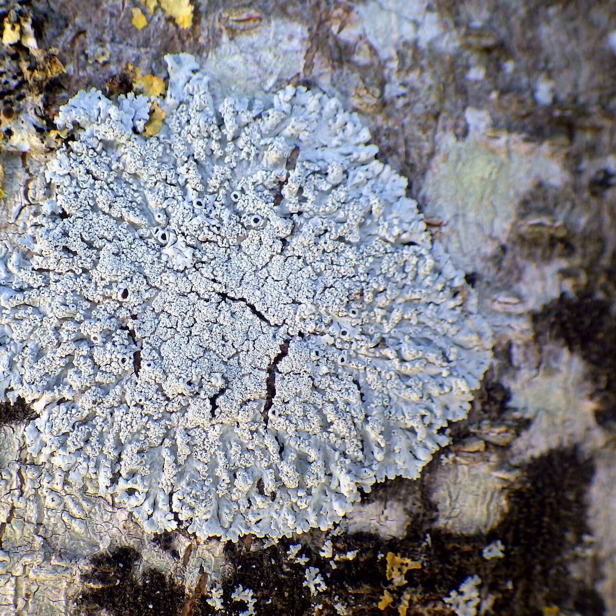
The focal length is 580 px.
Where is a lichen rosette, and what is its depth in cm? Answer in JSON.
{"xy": [229, 314], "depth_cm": 2.8}
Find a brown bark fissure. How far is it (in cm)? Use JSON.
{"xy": [273, 380], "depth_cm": 2.8}
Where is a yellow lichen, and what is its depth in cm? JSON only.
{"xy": [149, 91], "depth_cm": 2.8}
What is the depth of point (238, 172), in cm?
2.8
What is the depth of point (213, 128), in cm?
2.7
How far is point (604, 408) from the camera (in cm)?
2.7
